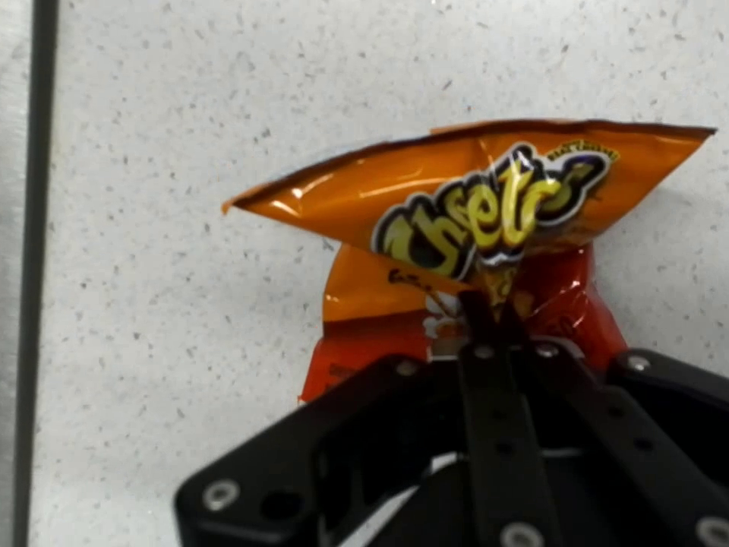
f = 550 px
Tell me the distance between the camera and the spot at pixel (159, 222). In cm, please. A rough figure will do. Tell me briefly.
Roughly 21 centimeters.

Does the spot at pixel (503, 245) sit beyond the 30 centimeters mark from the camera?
Nope

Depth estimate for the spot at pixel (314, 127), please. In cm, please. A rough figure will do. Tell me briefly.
19 centimeters, roughly.

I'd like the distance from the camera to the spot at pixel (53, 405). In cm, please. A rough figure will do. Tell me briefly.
23 centimeters from the camera.

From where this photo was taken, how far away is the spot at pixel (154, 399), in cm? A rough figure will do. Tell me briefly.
Approximately 23 centimeters.

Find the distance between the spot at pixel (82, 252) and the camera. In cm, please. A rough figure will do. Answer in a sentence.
I'd say 21 centimeters.

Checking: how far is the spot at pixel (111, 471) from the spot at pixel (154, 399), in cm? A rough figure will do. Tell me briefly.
Close to 4 centimeters.

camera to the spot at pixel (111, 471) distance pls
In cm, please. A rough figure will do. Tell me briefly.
Approximately 24 centimeters.

